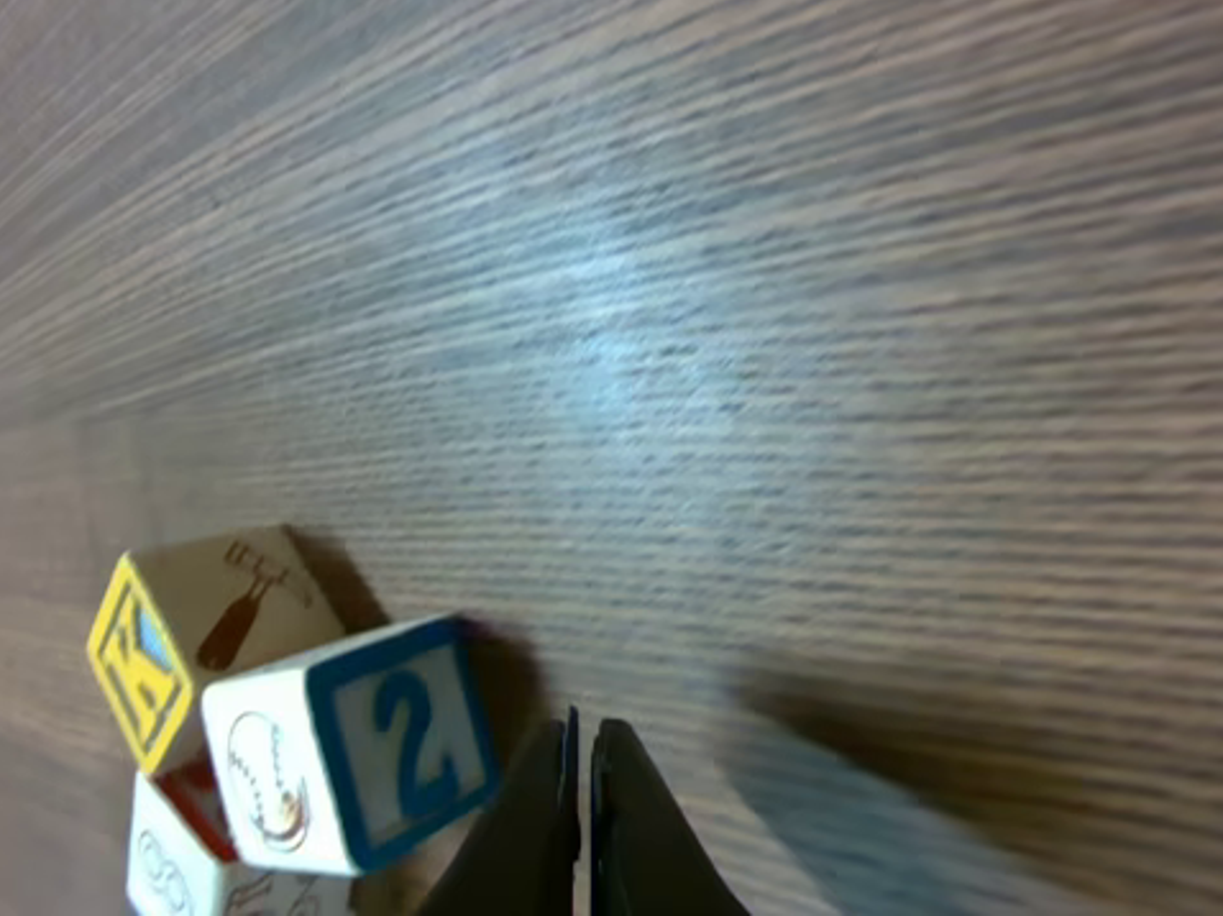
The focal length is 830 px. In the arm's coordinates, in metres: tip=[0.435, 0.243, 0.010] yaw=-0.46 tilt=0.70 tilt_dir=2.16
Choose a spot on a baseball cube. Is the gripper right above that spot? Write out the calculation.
Baseball cube: at (190, 878)
Going straight down, the gripper lands at: (670, 703)
Gap right in the image ~ -0.074 m
Gap up in the image ~ -0.039 m
Image right, in the arm's axes = (cos(yaw), sin(yaw)) = (cos(-0.46), sin(-0.46)) = (0.896, -0.444)
Image up, in the arm's axes = (-sin(yaw), cos(yaw)) = (0.444, 0.896)
Move = gap right * image right + gap up * image up = -0.074 * (0.896, -0.444) + (-0.039) * (0.444, 0.896) = (-0.084, -0.002) m
New position = tip + move = (0.435, 0.243) + (-0.084, -0.002) = (0.351, 0.241) m
Distance to move = sqrt((-0.084)**2 + (-0.002)**2) = 0.084 m
Lined up (within 0.02 m)? 0.084 >= 0.02, so no
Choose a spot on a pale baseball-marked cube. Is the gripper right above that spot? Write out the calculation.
Pale baseball-marked cube: at (349, 733)
Going straight down, the gripper lands at: (670, 703)
Gap right in the image ~ -0.037 m
Gap up in the image ~ -0.005 m
Image right, in the arm's axes = (cos(yaw), sin(yaw)) = (cos(-0.46), sin(-0.46)) = (0.896, -0.444)
Image up, in the arm's axes = (-sin(yaw), cos(yaw)) = (0.444, 0.896)
Move = gap right * image right + gap up * image up = -0.037 * (0.896, -0.444) + (-0.005) * (0.444, 0.896) = (-0.035, 0.012) m
New position = tip + move = (0.435, 0.243) + (-0.035, 0.012) = (0.400, 0.255) m
Distance to move = sqrt((-0.035)**2 + 0.012**2) = 0.037 m
Lined up (within 0.02 m)? 0.037 >= 0.02, so no
